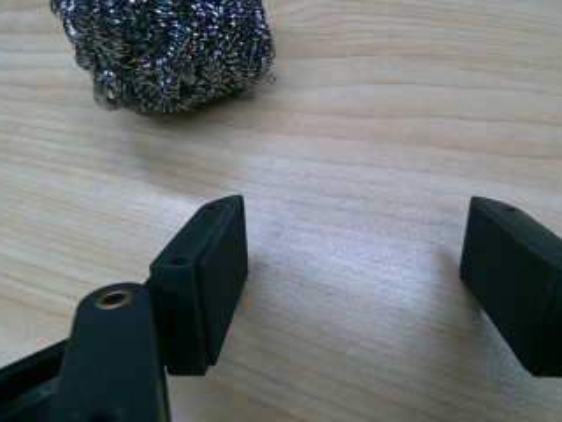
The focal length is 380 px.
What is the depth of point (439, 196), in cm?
12.0
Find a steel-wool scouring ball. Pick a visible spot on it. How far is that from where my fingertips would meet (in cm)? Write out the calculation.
Where the fingertips would meet: pixel (354, 233), depth ≈ 11.2 cm
Steel-wool scouring ball: pixel (171, 55), depth ≈ 10.1 cm
Ahead = object depth - fingertip depth = 10.1 - 11.2 = -1.1 cm
Right of the fingertips ≈ -5.0 cm
Down from the fingertips ≈ -4.8 cm
Distance = √(ahead² + right² + down²) = √((-1.1)² + (-5.0)² + (-4.8)²) = 7.0 cm
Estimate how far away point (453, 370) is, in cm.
9.6
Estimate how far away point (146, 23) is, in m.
0.097
